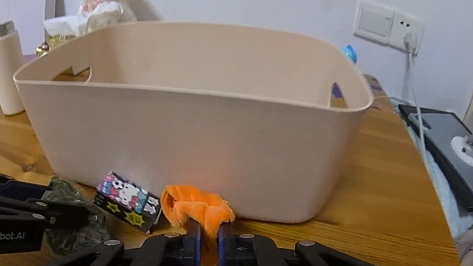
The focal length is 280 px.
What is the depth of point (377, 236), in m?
0.215
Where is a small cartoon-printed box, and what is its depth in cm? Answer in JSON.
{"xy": [123, 198], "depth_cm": 19.7}
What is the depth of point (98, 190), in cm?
19.3
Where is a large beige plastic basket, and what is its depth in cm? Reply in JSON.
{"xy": [224, 109], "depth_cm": 15.1}
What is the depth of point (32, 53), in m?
0.656
